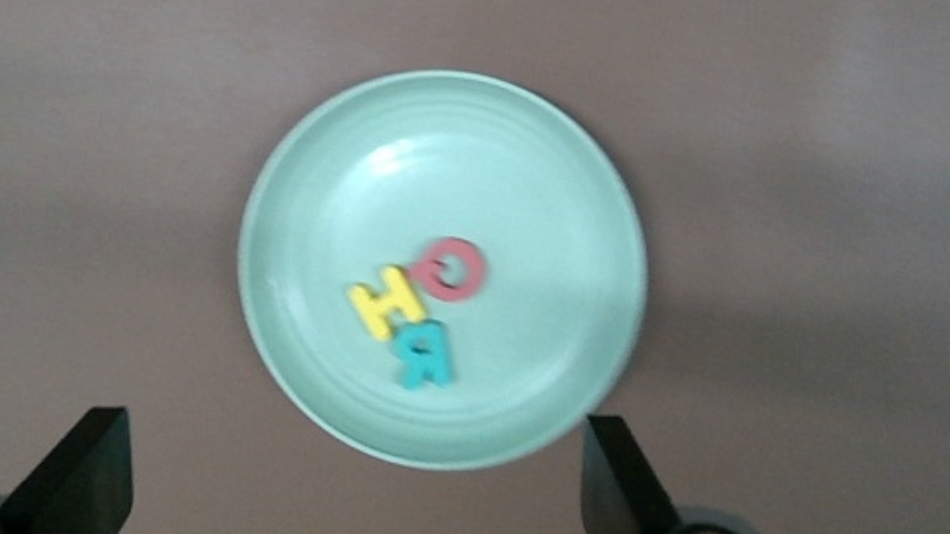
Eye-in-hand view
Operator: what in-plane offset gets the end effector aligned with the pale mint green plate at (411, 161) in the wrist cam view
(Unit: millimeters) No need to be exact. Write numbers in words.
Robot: Twelve millimetres right and forty-one millimetres up.
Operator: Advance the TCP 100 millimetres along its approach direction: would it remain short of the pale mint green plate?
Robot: Yes.
